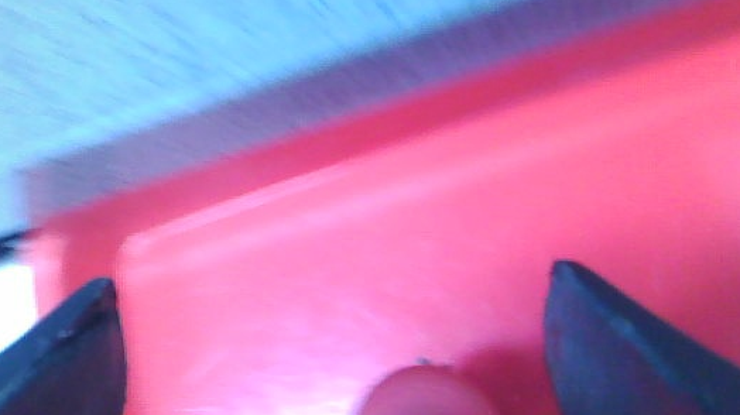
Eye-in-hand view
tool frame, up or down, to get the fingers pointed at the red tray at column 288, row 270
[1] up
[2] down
[2]
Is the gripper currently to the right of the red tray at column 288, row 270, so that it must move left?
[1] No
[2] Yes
[2]
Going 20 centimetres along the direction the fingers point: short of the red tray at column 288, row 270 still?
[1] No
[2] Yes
[1]
